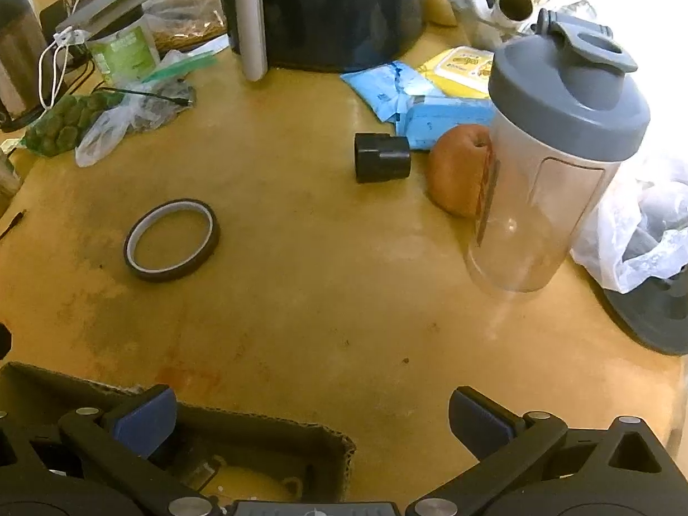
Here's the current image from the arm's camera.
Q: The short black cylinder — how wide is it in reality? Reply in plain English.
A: Around 4.9 centimeters across.
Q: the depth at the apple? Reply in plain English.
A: I'd estimate 29.7 centimeters.
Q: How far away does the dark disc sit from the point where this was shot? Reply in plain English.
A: Approximately 25.2 centimeters.
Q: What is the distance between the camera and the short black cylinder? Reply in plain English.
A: Looks like 34.1 centimeters.
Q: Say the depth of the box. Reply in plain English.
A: About 21.8 centimeters.
